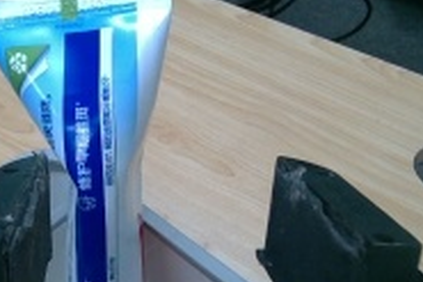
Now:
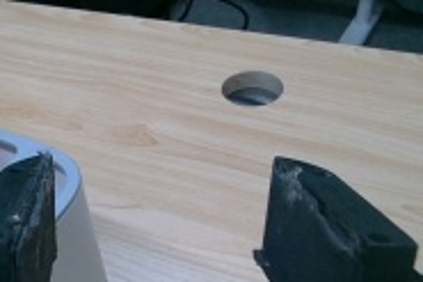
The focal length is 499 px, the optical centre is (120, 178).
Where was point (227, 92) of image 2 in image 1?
[419, 168]
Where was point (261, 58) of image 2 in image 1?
out of view
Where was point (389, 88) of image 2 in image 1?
out of view
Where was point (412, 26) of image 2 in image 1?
out of view
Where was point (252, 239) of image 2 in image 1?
out of view
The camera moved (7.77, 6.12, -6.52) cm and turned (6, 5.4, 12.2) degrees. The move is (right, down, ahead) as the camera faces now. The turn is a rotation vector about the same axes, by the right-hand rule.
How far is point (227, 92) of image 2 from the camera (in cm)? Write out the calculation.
In image 1: (419, 168)
Lens distortion: small
With the camera's turn undone = (419, 168) rotated by (-6, -5.4, -12.2) degrees = (355, 164)
Shift in x = 355 - 227 = 128 px
Pixels from centre = 355 - 120 = 235 px
Depth = (focal length × move right - pixels from centre × move ahead) / shift = (499 × 7.77 - 235 × (-6.52)) / 128 = (3877.23 - (-1532.2)) / 128 = 5409.43 / 128 = 42.3 cm
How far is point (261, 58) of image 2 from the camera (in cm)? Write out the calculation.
In image 1: out of view, so can't triangulate
Depth by eye ≈ 43.7 cm
